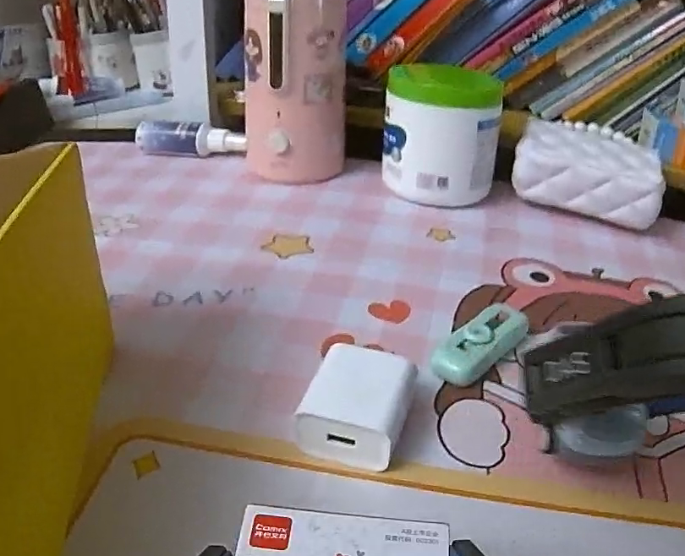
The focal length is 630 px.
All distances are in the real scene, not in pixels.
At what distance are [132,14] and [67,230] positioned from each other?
630 millimetres

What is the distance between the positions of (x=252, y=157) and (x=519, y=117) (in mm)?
262

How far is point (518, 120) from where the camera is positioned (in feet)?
1.922

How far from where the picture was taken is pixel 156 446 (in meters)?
0.274

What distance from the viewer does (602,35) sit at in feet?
1.828

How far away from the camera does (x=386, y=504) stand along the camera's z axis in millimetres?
250

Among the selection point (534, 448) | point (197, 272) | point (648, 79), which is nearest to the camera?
point (534, 448)

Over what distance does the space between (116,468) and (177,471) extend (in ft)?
0.095

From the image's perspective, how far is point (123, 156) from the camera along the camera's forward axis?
0.607m

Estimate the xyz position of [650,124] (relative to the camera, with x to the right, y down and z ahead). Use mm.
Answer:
(293, -160, 549)

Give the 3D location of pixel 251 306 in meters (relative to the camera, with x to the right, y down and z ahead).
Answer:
(-0.054, 0.016, 0.375)

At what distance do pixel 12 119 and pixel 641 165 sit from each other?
0.645 metres

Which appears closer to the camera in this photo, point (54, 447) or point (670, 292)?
point (54, 447)

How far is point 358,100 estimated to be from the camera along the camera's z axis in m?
0.598

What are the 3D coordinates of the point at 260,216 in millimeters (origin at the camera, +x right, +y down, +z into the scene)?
(-62, -48, 479)

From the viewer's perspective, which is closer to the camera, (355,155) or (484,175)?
(484,175)

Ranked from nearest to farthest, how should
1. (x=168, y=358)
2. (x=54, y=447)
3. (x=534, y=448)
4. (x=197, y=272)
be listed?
(x=54, y=447) < (x=534, y=448) < (x=168, y=358) < (x=197, y=272)

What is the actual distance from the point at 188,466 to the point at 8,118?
558 millimetres

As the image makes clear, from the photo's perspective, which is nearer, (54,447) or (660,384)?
(660,384)

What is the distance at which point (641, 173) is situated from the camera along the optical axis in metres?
0.464

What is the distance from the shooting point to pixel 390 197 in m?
0.516

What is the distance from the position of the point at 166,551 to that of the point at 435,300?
0.226 metres

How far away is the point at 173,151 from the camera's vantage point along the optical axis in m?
0.593
